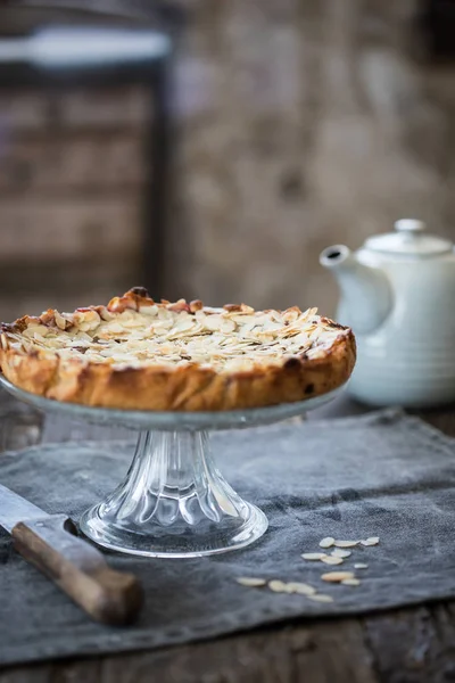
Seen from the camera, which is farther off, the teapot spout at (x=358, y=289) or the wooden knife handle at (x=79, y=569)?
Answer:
The teapot spout
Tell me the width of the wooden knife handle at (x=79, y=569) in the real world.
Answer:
~0.1 feet
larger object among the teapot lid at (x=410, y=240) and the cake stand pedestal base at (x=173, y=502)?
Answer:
The cake stand pedestal base
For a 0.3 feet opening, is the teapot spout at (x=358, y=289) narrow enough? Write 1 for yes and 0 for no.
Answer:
1
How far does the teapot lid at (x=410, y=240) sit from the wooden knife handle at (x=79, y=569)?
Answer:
~1.9 feet
